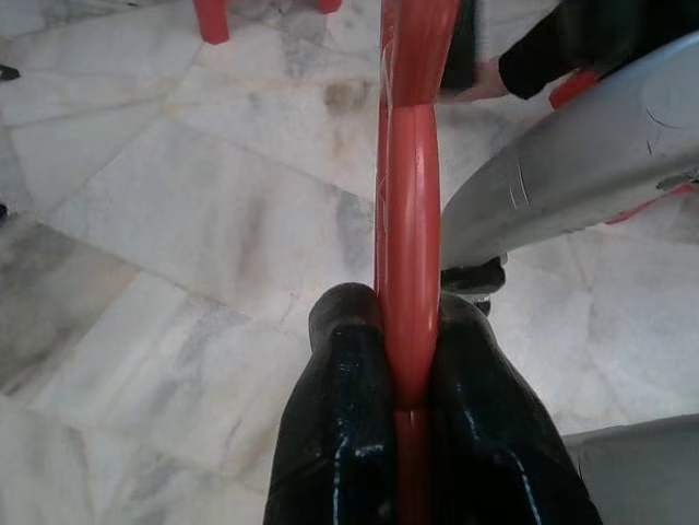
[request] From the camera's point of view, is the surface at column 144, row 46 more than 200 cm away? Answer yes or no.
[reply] No.
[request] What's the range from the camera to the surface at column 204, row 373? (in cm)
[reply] ~84.3 cm.
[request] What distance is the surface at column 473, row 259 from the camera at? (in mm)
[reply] ~502 mm.
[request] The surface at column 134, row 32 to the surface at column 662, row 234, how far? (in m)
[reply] ~1.261 m.
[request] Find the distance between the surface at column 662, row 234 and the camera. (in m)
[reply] ~0.944 m.
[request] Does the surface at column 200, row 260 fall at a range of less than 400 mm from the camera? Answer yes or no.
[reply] No.
